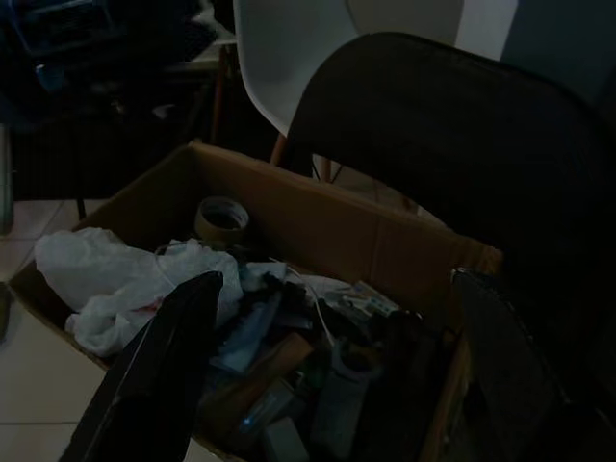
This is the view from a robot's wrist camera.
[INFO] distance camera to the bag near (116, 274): 15.8 in
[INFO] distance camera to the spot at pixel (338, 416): 15.6 in
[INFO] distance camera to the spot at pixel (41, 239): 15.9 in
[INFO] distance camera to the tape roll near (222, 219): 23.5 in
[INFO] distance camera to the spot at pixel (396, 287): 20.5 in
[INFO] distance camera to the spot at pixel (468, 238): 16.9 in
